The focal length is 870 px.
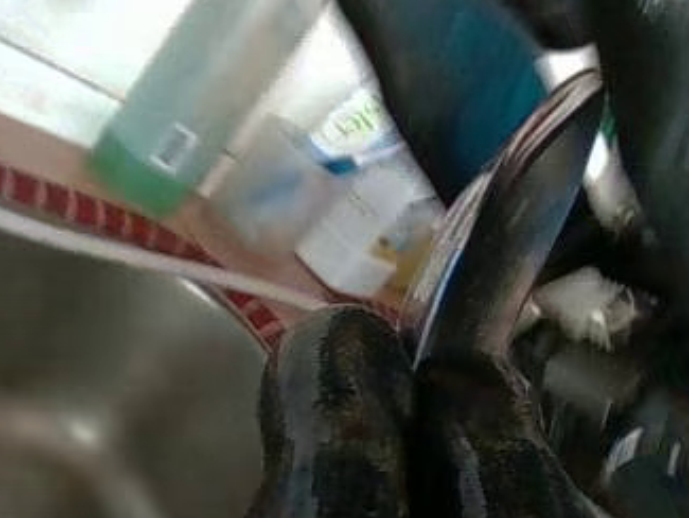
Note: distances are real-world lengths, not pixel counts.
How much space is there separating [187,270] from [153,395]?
0.085 metres

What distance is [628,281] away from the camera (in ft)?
0.460

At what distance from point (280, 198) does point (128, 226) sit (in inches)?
4.59

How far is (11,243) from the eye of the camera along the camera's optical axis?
44.0 centimetres

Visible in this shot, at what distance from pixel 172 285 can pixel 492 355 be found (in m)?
0.442

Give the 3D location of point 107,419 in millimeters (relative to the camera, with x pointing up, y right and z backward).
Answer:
(-103, -152, -539)

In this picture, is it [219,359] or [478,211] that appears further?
[219,359]

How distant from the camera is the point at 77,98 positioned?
53.3cm

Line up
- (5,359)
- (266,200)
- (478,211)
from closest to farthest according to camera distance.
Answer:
(478,211)
(5,359)
(266,200)

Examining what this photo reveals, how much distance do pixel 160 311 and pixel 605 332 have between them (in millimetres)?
416

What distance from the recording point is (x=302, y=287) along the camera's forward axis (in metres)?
0.630

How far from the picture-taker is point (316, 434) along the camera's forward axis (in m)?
0.072

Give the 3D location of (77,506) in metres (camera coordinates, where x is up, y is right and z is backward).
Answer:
(-0.151, -0.163, -0.507)

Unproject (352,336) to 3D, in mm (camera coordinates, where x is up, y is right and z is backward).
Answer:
(-8, 1, -91)

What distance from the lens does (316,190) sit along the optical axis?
0.593 m

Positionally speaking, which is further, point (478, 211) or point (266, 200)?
point (266, 200)

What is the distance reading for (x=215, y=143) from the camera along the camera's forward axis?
0.531m

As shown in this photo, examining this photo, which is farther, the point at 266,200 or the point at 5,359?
the point at 266,200

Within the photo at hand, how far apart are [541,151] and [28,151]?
44.3cm

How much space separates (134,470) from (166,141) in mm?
205

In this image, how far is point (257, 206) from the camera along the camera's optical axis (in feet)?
1.925

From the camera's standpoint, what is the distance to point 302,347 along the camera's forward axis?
3.55 inches

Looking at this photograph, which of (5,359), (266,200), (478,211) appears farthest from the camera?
(266,200)
